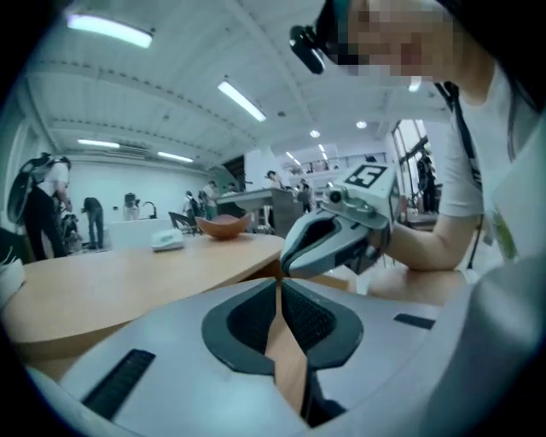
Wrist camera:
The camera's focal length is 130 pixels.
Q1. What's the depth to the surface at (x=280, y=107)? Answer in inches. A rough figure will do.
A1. It's about 95 inches away.

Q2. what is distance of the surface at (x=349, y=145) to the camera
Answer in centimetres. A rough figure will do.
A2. The camera is 388 centimetres from the surface at (x=349, y=145).

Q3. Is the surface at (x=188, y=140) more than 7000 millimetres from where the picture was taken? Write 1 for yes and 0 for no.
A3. 0

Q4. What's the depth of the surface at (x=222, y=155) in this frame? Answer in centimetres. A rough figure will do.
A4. Somewhere near 437 centimetres.

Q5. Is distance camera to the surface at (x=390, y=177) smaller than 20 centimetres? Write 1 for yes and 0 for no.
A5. 1

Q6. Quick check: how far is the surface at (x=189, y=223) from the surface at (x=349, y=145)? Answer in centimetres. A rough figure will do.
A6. About 521 centimetres.

